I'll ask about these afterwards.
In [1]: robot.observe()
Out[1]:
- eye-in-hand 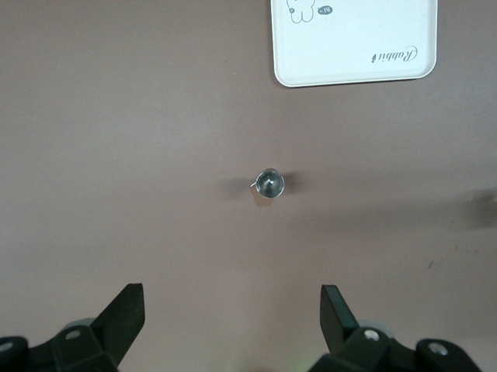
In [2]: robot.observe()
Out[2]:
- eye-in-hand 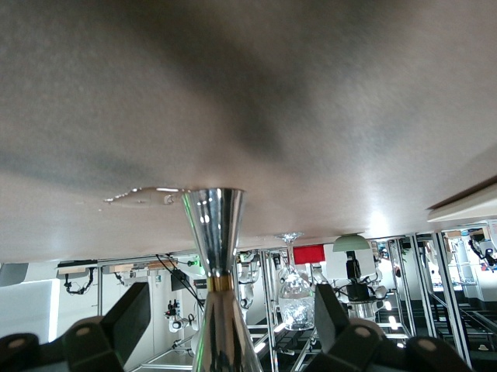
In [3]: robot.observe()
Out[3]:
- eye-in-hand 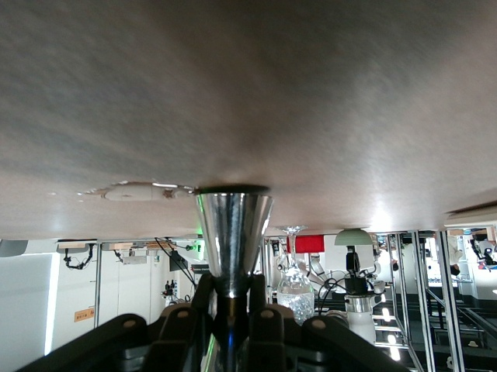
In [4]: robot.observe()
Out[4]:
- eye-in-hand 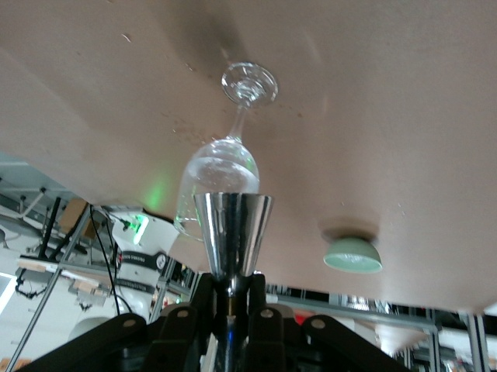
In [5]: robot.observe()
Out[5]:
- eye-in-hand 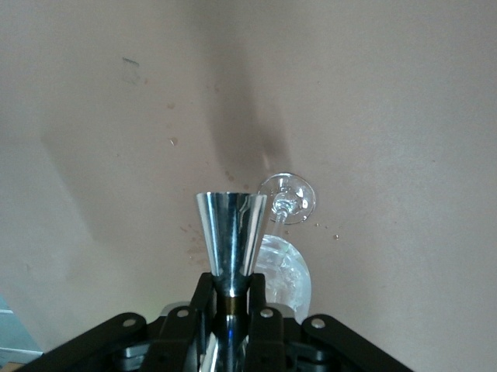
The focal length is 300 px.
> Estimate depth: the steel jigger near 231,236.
Depth: 13.9 cm.
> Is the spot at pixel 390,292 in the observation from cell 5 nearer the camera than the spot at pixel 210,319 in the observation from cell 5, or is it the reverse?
It looks like the spot at pixel 210,319 in the observation from cell 5 is nearer.
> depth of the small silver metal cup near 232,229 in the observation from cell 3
Depth: 13.4 cm.
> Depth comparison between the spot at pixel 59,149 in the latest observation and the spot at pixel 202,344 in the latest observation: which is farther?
The more distant is the spot at pixel 59,149 in the latest observation.
